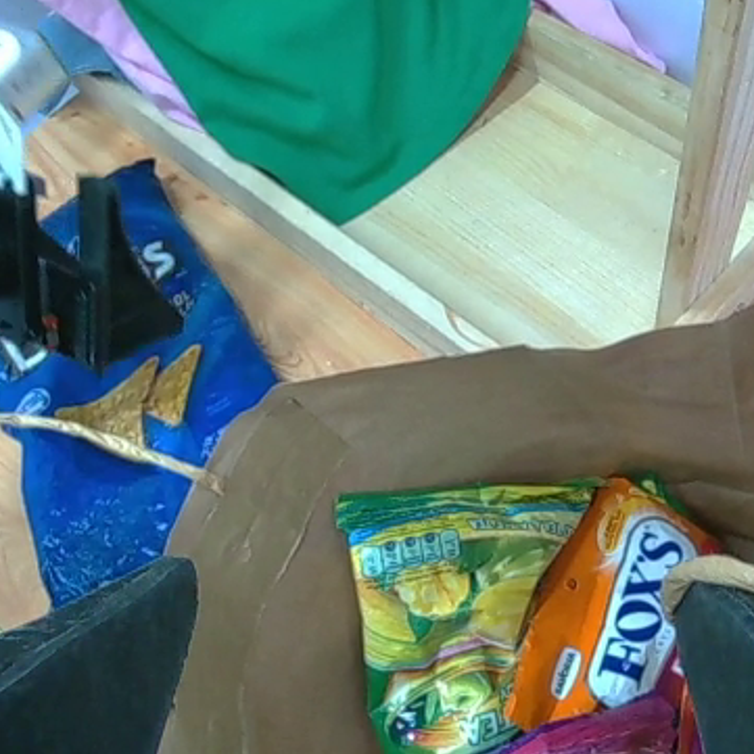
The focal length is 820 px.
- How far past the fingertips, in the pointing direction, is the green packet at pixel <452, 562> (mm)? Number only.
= 108
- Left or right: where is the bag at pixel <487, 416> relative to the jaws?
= right
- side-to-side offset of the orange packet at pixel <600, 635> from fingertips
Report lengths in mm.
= right by 63
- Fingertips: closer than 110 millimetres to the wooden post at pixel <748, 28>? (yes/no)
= no
